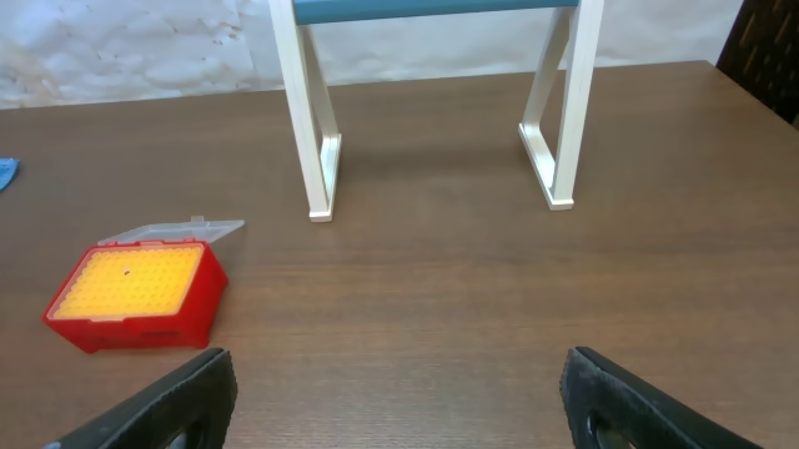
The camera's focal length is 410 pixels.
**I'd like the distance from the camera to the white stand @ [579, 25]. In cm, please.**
37

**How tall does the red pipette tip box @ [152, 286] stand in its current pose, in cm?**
6

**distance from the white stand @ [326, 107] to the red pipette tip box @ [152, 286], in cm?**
30

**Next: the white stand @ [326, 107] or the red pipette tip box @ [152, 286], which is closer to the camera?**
red pipette tip box

